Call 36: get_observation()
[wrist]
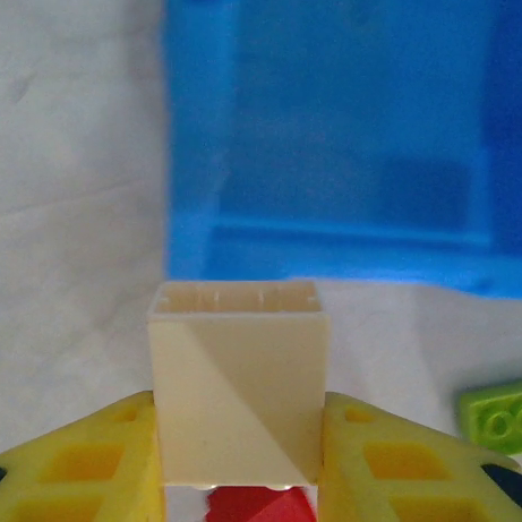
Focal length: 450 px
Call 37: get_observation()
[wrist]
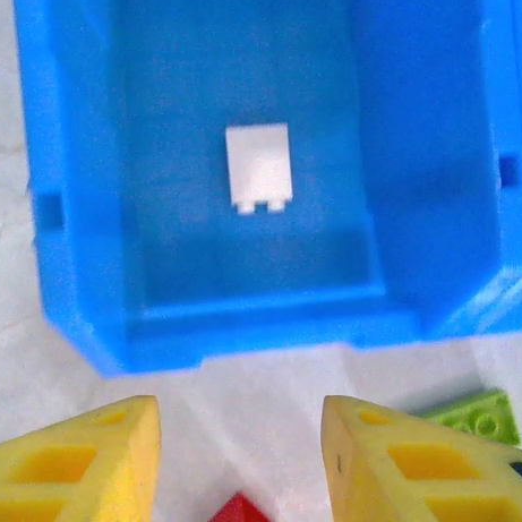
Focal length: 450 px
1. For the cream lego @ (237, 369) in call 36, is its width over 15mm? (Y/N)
Y
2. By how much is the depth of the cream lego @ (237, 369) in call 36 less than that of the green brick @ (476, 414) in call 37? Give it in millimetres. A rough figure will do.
164mm
